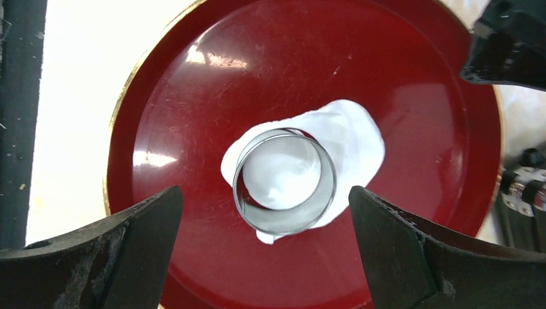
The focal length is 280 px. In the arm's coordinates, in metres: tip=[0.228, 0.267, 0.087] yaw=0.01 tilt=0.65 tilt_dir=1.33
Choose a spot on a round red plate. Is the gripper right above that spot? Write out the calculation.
Round red plate: pixel (253, 60)
Going straight down, the gripper lands at: (251, 163)
Error right in the picture ≈ 0.003 m
Error up in the picture ≈ 0.073 m
Picture right, in the arm's axes = (cos(yaw), sin(yaw)) = (cos(0.01), sin(0.01)) = (1.000, 0.010)
Picture up, in the arm's axes = (-sin(yaw), cos(yaw)) = (-0.010, 1.000)
Move = error right × picture right + error up × picture up = 0.003 × (1.000, 0.010) + 0.073 × (-0.010, 1.000) = (0.002, 0.073) m
Goal = tip + move = (0.228, 0.267) + (0.002, 0.073) = (0.230, 0.340) m
Distance to move = √(0.002² + 0.073²) = 0.073 m
Lined up (within 0.02 m)? 0.073 ≥ 0.02, so no
